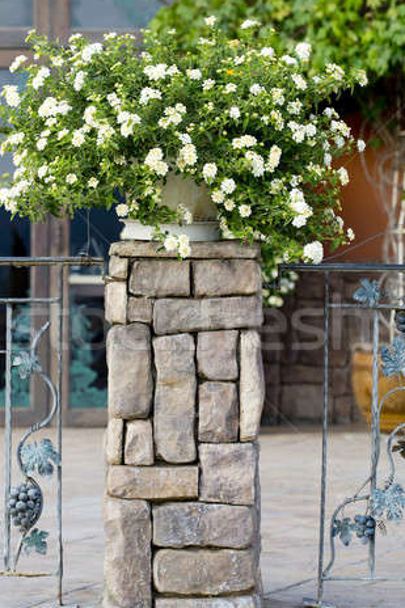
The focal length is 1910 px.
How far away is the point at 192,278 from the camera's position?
491cm

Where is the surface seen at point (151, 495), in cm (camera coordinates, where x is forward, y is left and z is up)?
(485, 13, -49)

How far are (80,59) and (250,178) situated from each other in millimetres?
527

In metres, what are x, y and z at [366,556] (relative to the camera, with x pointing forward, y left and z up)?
(6.54, -0.56, -0.86)

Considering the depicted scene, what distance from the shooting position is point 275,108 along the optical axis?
4.79m

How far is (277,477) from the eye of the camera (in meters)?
9.23

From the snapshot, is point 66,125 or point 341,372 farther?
point 341,372

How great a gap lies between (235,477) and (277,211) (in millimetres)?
689

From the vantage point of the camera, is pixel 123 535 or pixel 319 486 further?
pixel 319 486

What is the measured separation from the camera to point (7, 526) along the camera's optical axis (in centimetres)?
518

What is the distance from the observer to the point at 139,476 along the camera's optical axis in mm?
4851

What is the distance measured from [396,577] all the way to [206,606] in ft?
2.90

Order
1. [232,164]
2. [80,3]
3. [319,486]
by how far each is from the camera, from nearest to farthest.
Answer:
1. [232,164]
2. [319,486]
3. [80,3]

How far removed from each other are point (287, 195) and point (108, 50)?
1.96 ft

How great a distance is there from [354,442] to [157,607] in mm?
6735

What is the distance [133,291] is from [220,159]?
1.44ft

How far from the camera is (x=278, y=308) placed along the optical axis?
1249 cm

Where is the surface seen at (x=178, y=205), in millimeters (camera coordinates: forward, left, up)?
(4829, 60, 250)

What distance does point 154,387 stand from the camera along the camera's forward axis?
4911 millimetres

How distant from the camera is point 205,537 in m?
4.86

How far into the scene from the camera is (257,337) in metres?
4.90

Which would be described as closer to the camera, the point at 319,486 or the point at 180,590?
the point at 180,590

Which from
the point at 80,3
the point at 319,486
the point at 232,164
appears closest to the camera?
the point at 232,164
